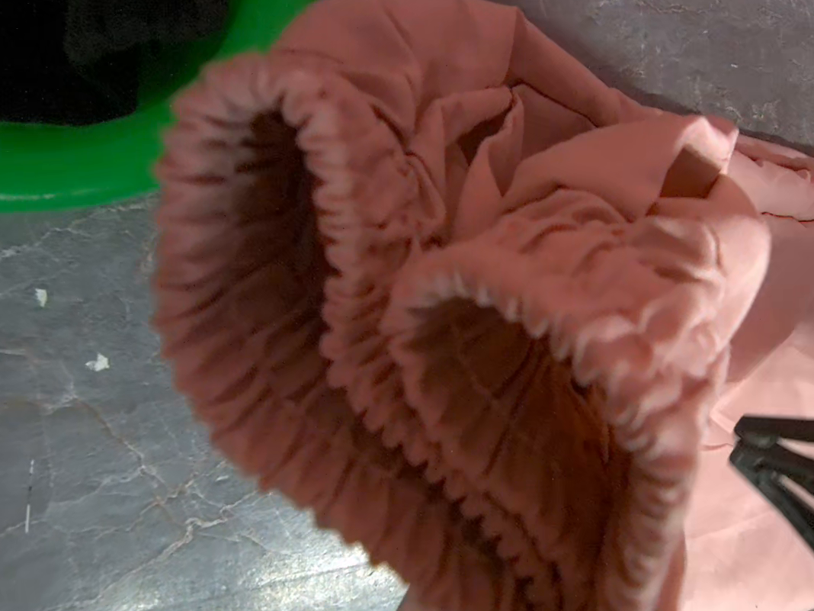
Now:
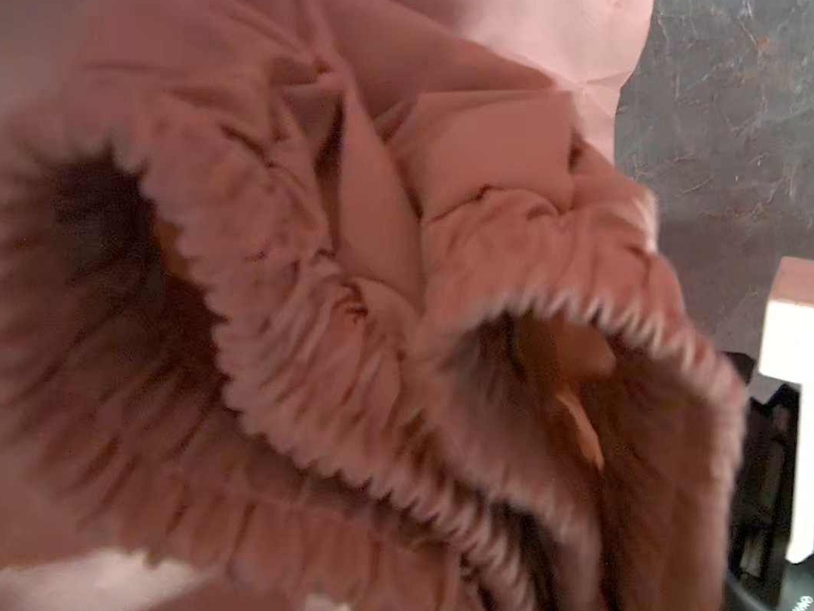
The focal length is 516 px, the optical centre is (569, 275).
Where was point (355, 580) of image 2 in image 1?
moved
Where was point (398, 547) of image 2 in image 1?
moved
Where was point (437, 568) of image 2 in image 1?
moved
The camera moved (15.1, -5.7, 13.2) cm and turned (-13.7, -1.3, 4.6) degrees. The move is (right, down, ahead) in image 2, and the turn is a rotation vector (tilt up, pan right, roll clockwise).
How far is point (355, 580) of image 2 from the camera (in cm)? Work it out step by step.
Same point in image 1: it moved, so can't triangulate
Depth by eye ~ 6.5 cm
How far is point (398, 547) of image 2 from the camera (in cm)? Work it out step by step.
Same point in image 1: it moved, so can't triangulate
Depth by eye ~ 6.8 cm
